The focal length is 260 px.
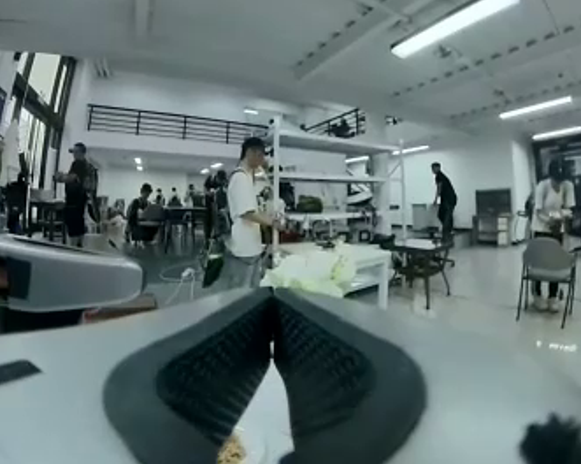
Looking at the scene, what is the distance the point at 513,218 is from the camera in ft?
16.284

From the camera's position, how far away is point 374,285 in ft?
11.603

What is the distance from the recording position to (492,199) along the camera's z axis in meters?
5.165

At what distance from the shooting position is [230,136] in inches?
235.42

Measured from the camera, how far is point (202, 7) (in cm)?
173.9

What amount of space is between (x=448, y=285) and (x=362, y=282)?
3.661ft

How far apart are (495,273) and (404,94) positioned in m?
3.246

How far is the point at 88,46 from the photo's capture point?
178.8 cm

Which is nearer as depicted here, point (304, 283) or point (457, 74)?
point (304, 283)

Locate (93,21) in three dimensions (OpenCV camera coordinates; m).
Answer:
(-1.984, -1.931, 1.652)

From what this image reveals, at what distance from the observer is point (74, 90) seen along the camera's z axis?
4497 mm

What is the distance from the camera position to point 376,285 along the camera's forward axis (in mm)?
3562

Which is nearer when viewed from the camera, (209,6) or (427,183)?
(209,6)

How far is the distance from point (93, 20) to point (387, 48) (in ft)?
10.804

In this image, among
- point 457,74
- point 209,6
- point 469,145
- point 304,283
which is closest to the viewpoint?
point 304,283

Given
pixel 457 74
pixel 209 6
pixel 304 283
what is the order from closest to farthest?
pixel 304 283 < pixel 209 6 < pixel 457 74

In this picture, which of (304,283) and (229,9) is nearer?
(304,283)

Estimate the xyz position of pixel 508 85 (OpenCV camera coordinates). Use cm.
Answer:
(354.6, -207.5, 307.2)

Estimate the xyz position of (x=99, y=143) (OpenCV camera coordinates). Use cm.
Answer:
(-448.4, -182.4, 504.0)

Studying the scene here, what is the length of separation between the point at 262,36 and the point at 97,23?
5.814ft

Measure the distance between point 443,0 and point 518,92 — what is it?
3.017m

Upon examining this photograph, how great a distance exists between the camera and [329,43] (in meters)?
2.381

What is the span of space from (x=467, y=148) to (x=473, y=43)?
3644 mm
